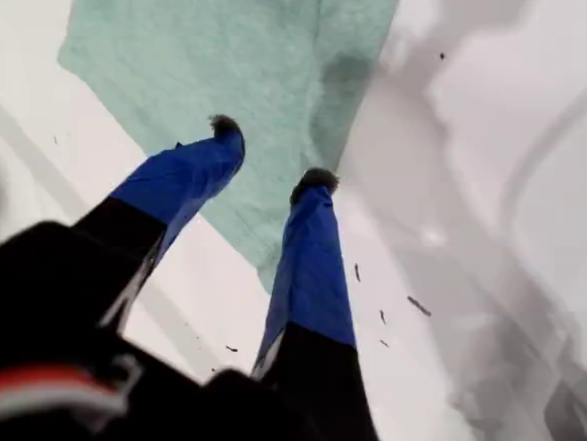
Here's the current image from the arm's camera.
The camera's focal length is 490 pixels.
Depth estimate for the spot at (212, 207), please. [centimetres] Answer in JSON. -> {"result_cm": 36.1}
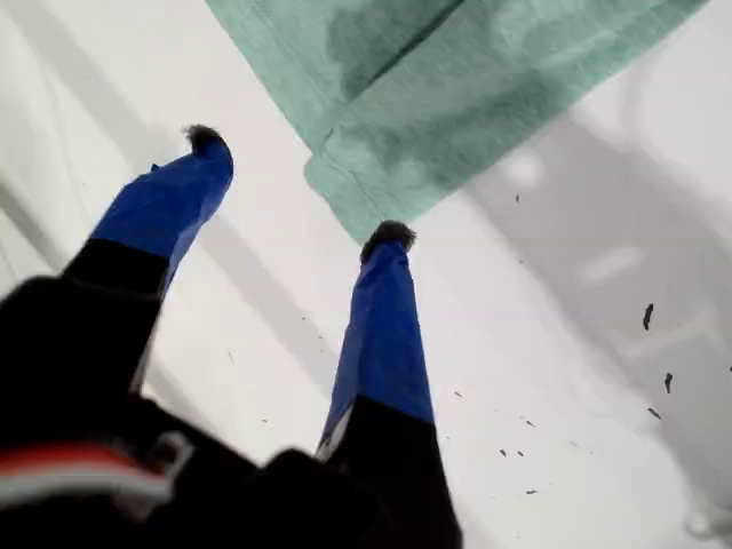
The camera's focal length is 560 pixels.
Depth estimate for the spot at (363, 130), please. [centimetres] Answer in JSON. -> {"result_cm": 22.5}
